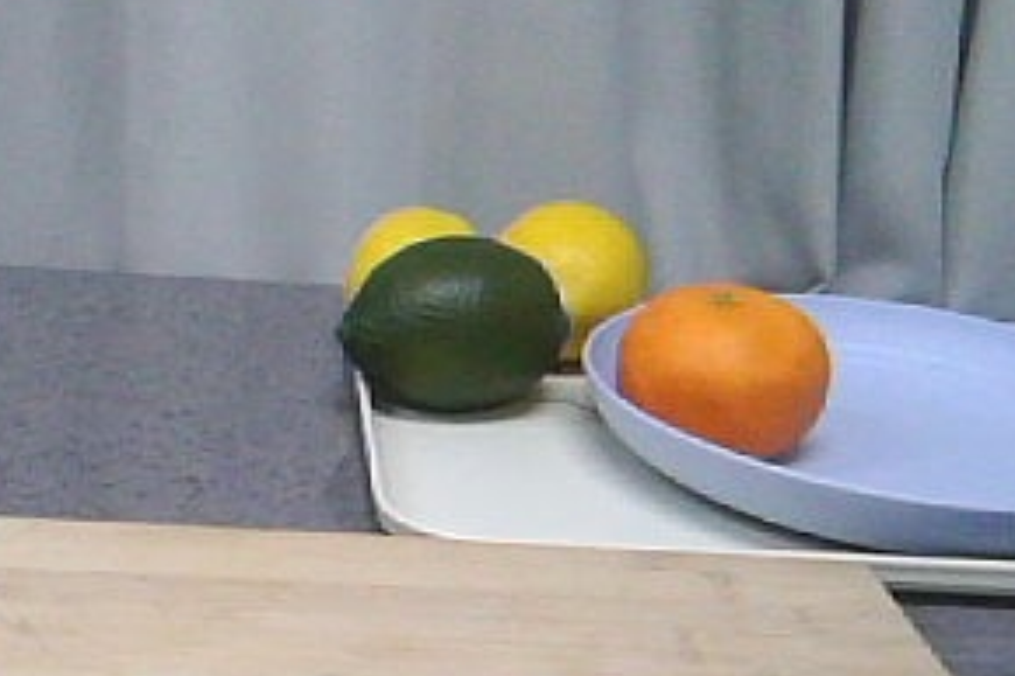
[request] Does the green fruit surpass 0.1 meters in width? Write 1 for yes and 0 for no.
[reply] 0
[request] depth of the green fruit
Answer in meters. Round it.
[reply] roughly 0.64 meters
